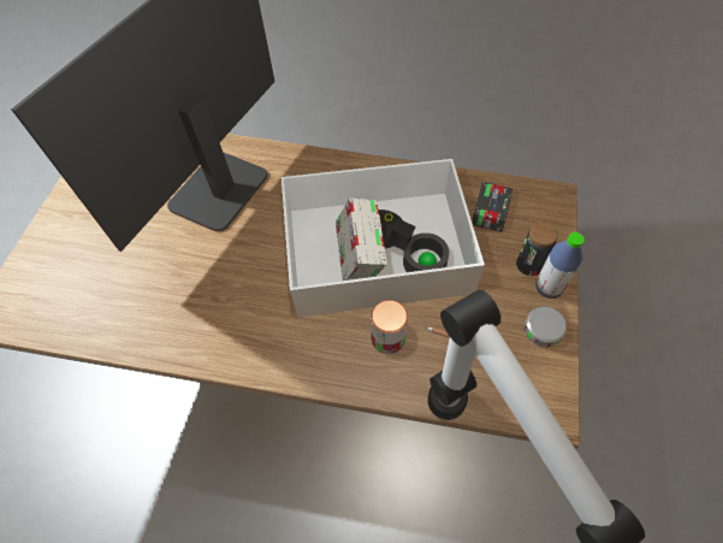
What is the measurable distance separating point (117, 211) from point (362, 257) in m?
0.49

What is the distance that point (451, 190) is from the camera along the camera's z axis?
1247 mm

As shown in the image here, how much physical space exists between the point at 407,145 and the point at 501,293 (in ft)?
4.21

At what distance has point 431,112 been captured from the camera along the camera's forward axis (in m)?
2.40

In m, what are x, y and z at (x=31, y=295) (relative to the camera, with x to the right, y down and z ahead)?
(-0.724, 0.054, 1.200)

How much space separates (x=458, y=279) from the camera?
1.11 meters

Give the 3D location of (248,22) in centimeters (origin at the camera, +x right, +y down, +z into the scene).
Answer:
(-24.9, -55.3, 119.3)

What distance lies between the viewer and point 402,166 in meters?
1.22

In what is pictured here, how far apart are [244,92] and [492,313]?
2.866ft

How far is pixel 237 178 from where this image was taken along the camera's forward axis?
135.4 centimetres

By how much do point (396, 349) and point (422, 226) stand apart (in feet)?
1.11

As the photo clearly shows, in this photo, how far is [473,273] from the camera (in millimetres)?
1093

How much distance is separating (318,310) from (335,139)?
136.3 cm

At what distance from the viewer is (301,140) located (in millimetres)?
2324

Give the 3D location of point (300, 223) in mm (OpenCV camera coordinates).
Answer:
(-147, -117, 1283)

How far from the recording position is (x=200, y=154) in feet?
3.92

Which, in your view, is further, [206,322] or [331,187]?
[331,187]

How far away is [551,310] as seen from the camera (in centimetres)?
110.2

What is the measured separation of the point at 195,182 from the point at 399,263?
0.56 m
